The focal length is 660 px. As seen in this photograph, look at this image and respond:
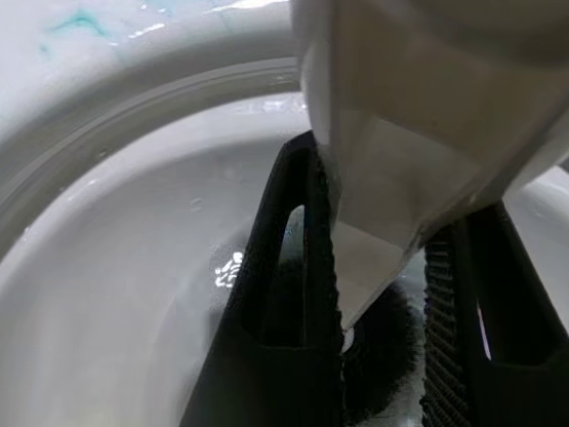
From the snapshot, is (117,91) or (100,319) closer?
(117,91)

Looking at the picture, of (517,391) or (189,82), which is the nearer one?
(517,391)

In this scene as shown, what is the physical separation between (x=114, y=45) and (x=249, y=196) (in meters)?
0.123

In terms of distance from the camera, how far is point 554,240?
0.251 metres

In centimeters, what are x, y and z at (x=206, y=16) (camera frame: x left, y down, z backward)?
(2.1, -5.2, -17.5)

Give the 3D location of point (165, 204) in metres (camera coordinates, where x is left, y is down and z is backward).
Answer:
(0.047, -0.004, -0.269)

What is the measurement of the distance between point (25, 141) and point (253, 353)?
5.17 inches

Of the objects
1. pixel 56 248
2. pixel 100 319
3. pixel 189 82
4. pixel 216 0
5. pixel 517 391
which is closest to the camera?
pixel 517 391

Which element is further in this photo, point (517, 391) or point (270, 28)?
point (270, 28)

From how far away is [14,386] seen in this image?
0.263 metres

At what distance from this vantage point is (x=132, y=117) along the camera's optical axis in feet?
0.704

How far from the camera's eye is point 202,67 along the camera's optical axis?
0.643ft

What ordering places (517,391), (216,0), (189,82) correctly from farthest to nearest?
(189,82), (216,0), (517,391)

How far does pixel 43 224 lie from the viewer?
0.779ft

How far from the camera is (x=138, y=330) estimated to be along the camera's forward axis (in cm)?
30.5

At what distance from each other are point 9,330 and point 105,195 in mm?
62

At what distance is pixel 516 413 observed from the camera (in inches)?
2.96

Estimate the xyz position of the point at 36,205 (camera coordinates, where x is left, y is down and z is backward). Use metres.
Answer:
(0.084, -0.003, -0.227)

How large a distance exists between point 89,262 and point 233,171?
67 mm

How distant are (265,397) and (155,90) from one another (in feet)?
0.464

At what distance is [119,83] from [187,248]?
0.129 metres

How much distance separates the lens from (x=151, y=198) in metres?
0.262

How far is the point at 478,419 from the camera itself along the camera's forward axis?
75 mm
